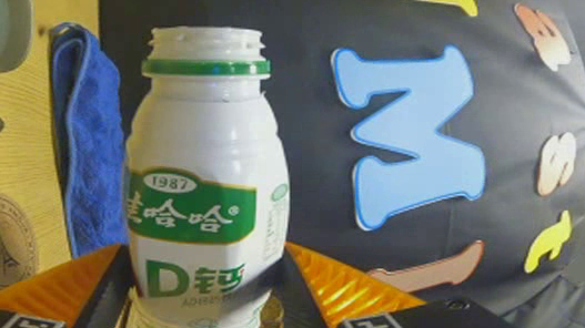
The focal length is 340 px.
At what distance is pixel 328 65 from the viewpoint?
1.769ft

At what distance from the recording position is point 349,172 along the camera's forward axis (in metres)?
0.560

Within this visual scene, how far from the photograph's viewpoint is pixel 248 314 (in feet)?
0.429

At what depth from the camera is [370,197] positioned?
0.576 m

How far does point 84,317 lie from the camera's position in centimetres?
7.7

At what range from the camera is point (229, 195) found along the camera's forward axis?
9.9cm

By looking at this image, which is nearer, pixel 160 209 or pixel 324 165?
pixel 160 209

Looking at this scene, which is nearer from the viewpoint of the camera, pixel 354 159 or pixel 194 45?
pixel 194 45

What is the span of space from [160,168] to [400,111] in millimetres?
560

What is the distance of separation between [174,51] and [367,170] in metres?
0.510

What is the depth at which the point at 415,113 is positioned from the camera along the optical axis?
597 mm

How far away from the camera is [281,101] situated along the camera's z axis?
0.516 metres

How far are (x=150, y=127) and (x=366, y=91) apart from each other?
0.517m

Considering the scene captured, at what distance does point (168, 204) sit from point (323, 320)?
0.066 meters

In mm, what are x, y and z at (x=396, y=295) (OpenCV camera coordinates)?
(44, 55, 111)

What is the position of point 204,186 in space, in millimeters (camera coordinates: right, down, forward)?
(-25, 8, 96)

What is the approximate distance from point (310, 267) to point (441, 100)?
597 millimetres

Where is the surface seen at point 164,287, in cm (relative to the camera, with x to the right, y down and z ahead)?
(-4.4, 5.4, 11.1)

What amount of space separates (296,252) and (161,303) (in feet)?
0.203

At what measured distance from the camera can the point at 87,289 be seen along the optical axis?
0.306 ft

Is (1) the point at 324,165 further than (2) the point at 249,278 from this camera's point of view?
Yes
